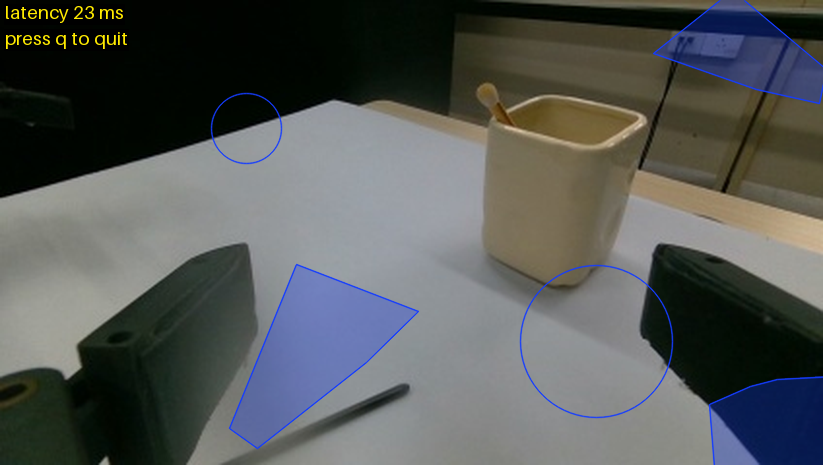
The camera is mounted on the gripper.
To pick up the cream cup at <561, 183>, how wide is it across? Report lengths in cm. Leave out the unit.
9.7

